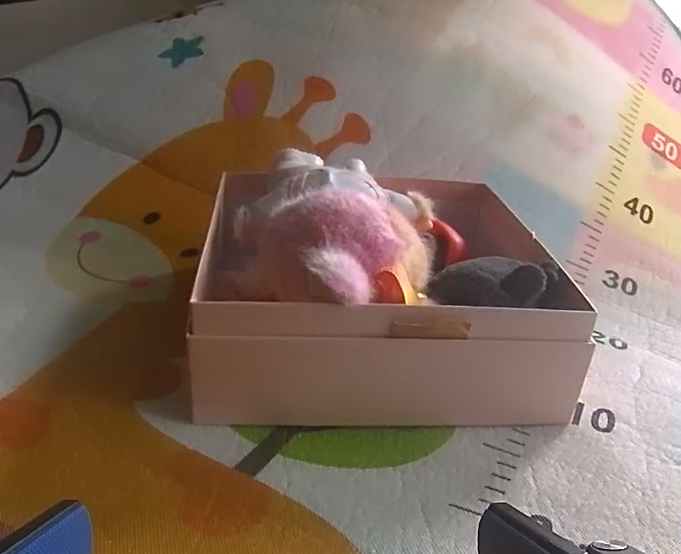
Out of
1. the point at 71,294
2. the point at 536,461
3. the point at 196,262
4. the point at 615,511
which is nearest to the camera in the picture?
the point at 615,511

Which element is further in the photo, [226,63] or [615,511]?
[226,63]

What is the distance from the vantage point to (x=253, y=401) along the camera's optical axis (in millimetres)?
287

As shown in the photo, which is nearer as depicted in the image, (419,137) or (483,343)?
(483,343)

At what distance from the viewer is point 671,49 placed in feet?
2.039

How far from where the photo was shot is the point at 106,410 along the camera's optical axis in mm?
292

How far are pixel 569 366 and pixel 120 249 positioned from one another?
33.7 centimetres

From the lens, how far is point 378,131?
0.524 meters

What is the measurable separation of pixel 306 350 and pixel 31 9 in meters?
1.009

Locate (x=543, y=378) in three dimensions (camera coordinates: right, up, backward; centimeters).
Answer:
(10.2, -4.8, -29.9)

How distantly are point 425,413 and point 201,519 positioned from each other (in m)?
0.122

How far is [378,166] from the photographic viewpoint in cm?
51.8

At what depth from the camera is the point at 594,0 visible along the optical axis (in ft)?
2.034

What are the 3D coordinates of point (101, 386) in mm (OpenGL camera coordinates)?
(-125, -56, -309)

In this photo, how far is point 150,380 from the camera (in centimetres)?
31.9

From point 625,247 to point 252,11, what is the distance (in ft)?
1.370

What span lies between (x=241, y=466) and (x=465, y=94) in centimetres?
40.7

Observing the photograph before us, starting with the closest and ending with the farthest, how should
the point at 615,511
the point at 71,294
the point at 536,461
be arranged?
the point at 615,511, the point at 536,461, the point at 71,294

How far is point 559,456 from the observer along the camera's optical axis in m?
0.292

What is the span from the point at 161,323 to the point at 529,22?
47.2 centimetres

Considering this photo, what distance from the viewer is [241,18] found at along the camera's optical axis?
0.580m

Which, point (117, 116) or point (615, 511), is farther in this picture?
point (117, 116)

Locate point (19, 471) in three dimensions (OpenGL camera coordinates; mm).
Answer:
(-144, -85, -245)
